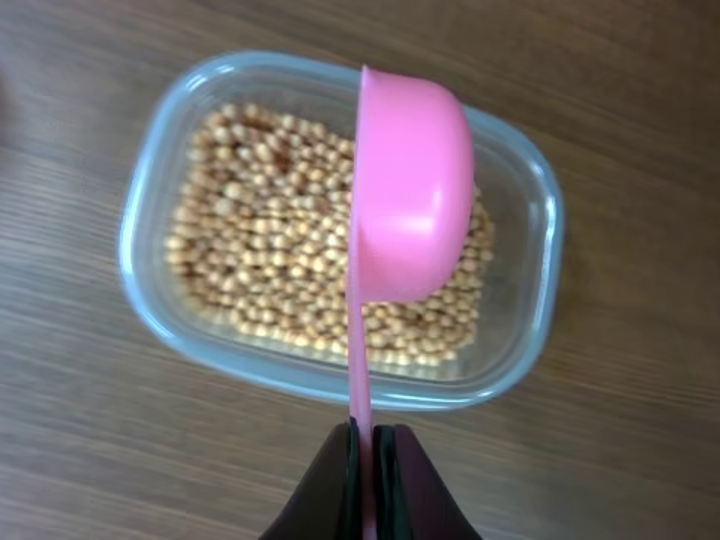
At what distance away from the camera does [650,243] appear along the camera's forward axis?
0.282 meters

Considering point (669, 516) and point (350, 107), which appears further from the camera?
point (669, 516)

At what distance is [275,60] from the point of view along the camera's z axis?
17.9 centimetres

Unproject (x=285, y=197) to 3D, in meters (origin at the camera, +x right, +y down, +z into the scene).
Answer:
(-0.032, -0.032, 0.213)

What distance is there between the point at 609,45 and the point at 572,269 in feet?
0.468

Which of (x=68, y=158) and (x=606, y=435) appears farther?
(x=606, y=435)

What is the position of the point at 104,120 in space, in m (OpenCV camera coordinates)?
(-0.124, -0.073, 0.238)

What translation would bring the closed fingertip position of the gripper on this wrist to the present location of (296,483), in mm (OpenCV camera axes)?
(-33, 68, 140)

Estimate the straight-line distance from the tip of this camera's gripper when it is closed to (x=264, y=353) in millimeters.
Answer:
85

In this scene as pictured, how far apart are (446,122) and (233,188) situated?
0.112 metres

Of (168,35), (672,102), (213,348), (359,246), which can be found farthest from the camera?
(672,102)

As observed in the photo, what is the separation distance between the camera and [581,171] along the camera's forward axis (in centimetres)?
27.9

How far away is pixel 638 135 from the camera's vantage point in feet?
0.946

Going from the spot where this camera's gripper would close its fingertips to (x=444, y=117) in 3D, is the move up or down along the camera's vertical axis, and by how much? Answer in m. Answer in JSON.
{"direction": "up", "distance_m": 0.072}

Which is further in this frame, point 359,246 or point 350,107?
point 350,107

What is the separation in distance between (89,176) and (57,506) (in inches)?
5.93

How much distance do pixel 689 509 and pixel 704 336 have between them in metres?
0.098

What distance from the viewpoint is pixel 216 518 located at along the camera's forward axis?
0.227 m

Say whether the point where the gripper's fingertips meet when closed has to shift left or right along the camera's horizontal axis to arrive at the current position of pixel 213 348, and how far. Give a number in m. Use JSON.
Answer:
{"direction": "left", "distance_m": 0.052}

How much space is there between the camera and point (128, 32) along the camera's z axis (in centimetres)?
24.5

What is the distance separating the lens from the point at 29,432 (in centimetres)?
21.9

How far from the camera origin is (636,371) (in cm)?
27.2

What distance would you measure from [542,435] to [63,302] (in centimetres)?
24.8

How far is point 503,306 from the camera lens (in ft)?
0.685

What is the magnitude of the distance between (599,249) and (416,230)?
0.661 ft

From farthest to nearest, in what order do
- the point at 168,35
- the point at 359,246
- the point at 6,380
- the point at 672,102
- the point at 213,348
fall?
1. the point at 672,102
2. the point at 168,35
3. the point at 6,380
4. the point at 213,348
5. the point at 359,246

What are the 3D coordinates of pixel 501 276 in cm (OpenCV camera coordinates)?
(6.4, 0.3, 21.9)
